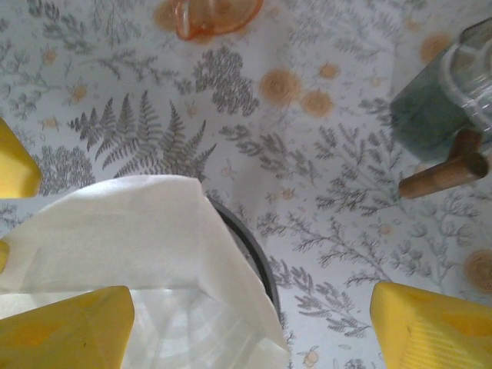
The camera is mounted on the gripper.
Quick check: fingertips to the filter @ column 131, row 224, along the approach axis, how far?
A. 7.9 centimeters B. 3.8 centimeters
B. 3.8 centimeters
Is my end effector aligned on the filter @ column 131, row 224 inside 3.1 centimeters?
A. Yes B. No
B. No
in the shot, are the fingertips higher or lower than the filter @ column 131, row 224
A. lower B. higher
A. lower
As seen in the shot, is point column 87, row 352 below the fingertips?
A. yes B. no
A. yes
